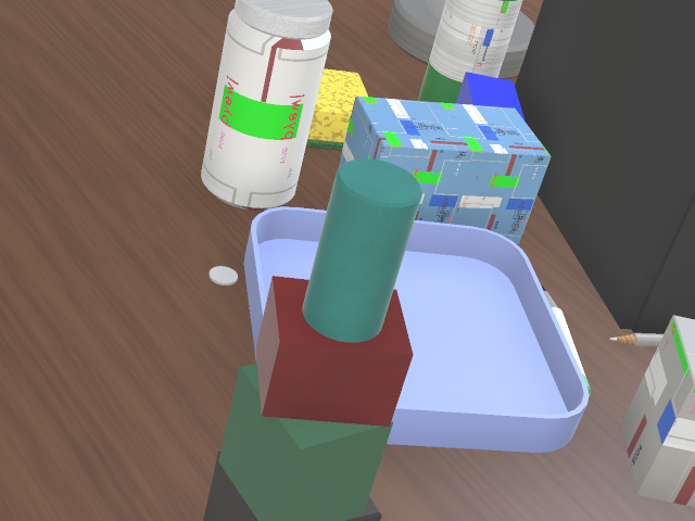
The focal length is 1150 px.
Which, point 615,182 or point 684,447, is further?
point 615,182

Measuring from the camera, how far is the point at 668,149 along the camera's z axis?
736 millimetres

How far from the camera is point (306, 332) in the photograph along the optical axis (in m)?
0.451

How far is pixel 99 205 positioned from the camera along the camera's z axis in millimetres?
762

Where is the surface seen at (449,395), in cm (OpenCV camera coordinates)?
(6.0, 7.9, 67.7)

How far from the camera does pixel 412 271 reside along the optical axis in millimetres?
775

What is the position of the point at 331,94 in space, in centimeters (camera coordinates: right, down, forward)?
(-1.2, -12.8, 89.4)

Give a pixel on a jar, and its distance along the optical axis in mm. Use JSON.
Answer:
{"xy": [265, 100], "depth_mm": 744}

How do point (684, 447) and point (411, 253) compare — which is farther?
point (411, 253)

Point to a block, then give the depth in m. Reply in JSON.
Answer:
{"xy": [327, 365], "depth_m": 0.453}

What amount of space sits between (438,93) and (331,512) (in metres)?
0.541

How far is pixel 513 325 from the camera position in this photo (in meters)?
0.750

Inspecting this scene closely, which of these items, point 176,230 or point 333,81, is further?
point 333,81

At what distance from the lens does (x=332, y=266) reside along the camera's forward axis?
43.4 centimetres

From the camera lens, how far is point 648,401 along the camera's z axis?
0.658 metres

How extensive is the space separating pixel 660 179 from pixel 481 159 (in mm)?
119

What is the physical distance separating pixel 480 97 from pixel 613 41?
12.5 centimetres

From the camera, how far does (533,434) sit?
0.648m

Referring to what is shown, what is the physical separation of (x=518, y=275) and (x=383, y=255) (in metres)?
0.368

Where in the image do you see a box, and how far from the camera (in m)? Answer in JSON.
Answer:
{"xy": [455, 159], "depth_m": 0.778}
